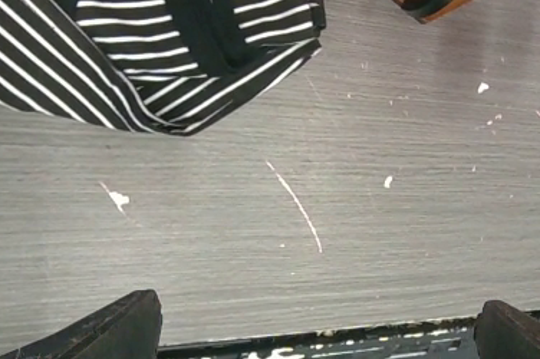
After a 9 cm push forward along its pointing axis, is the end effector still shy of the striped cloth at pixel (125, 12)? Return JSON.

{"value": true}

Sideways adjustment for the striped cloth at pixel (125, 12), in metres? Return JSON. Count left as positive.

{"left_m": 0.105}

